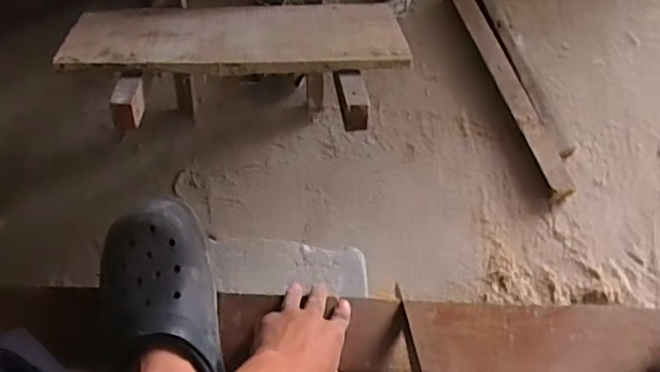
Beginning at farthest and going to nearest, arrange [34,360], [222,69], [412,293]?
[412,293] > [222,69] > [34,360]

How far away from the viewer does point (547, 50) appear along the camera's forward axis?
852 mm

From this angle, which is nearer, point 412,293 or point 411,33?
point 412,293

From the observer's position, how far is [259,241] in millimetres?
665

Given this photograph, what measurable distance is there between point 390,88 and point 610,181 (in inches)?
12.19

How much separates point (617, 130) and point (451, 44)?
25.1cm

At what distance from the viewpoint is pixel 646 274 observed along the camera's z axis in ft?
2.438

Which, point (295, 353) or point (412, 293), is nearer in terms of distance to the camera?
point (295, 353)

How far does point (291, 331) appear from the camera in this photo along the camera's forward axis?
50.8 cm

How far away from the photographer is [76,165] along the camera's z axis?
2.489 ft

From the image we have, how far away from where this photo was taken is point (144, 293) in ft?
1.757

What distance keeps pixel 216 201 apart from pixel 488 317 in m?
0.356

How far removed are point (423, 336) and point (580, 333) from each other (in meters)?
0.162

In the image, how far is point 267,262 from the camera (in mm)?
651

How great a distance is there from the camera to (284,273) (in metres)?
0.646

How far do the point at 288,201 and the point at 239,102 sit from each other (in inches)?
6.32

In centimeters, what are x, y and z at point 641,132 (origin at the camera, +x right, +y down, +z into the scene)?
(41.4, -7.2, 81.6)

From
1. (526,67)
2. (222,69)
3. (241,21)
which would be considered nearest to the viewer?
(222,69)

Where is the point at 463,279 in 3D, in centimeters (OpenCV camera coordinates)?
(16.1, 11.4, 72.4)

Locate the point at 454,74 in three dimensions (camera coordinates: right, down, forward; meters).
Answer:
(0.175, -0.159, 0.844)

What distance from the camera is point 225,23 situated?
0.631 meters

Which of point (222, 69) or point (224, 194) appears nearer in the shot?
point (222, 69)

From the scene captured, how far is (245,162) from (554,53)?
18.31 inches
